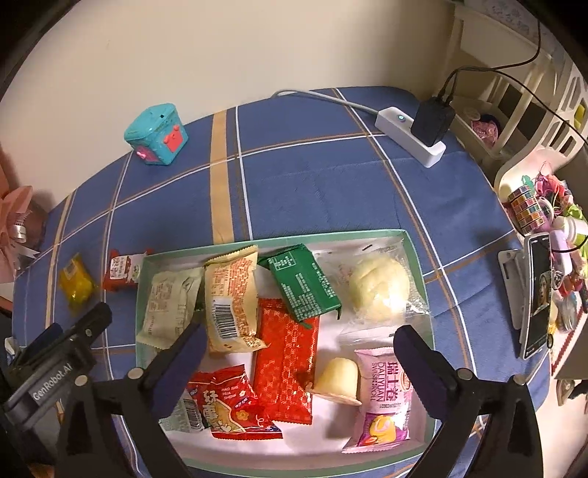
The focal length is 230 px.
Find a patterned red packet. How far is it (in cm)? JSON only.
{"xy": [284, 367], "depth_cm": 18.7}
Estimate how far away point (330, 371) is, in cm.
17.3
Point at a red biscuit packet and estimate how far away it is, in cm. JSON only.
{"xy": [225, 399], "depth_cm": 14.5}
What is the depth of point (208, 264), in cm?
20.6
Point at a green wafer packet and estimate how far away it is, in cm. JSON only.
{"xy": [309, 296], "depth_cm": 18.4}
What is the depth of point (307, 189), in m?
0.27
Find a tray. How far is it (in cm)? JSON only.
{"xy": [309, 450], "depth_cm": 16.4}
